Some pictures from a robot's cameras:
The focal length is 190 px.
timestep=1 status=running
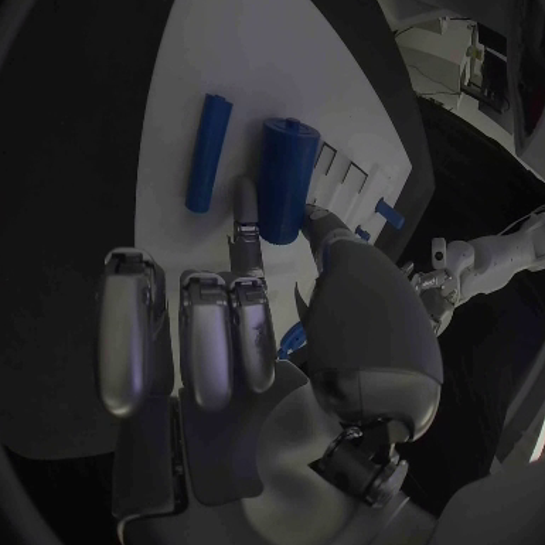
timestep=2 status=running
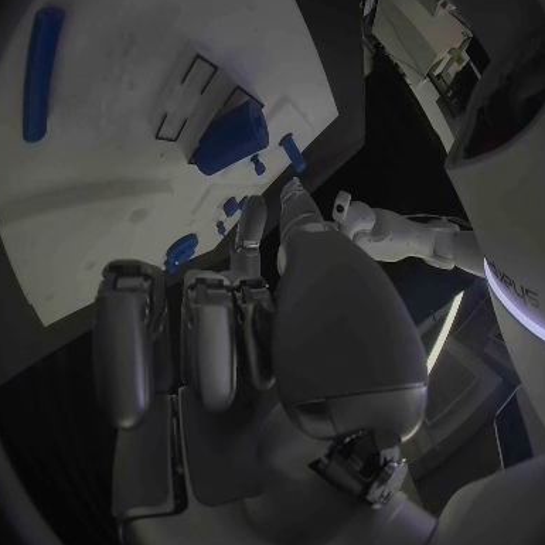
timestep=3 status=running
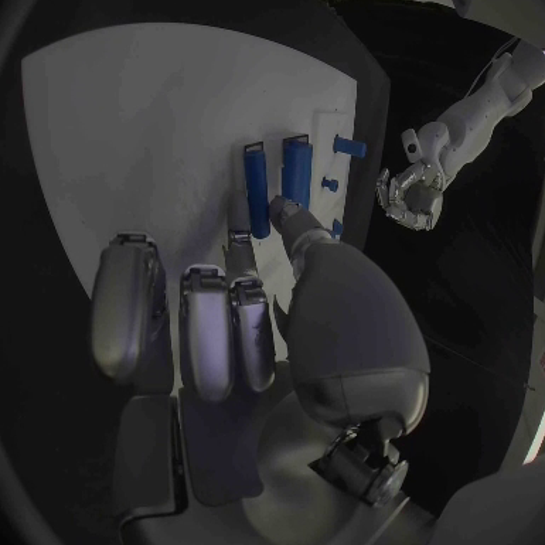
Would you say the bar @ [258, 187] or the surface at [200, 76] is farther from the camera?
the bar @ [258, 187]

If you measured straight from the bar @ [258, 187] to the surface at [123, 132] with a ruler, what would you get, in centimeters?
8.9 cm

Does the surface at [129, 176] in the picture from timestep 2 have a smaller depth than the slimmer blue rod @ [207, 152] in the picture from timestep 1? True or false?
false

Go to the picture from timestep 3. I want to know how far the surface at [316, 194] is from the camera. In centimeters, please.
23.1 cm

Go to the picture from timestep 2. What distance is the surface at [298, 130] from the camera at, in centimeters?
23.3 cm

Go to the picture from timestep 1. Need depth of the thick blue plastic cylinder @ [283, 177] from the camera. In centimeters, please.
9.9 cm

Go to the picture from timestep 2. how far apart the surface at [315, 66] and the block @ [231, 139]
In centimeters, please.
12.1 cm

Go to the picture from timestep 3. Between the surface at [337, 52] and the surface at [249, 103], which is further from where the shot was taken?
the surface at [337, 52]

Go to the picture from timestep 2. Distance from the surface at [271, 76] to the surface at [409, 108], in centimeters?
142.2 cm

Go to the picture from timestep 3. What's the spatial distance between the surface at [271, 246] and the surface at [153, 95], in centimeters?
15.5 cm

